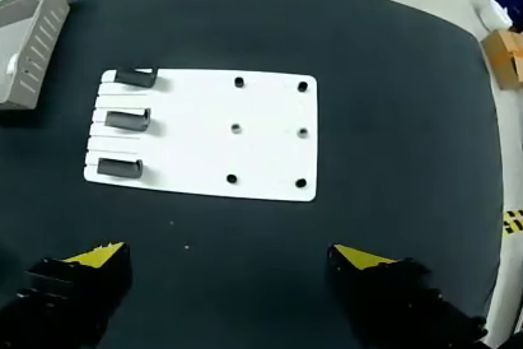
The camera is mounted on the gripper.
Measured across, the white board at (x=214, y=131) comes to 15.8 centimeters.
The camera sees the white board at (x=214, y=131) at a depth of 32.5 centimeters.
